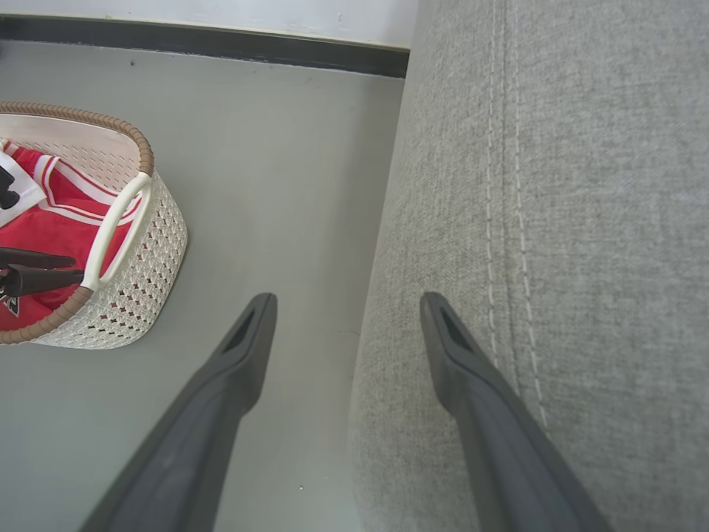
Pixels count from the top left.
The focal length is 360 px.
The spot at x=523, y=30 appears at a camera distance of 5.4 inches.
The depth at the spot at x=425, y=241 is 5.2 inches.
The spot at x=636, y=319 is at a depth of 3.2 inches.
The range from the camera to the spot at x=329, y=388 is 15.7 inches.
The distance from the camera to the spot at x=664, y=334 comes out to 3.1 inches.
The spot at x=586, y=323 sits 3.4 inches from the camera.
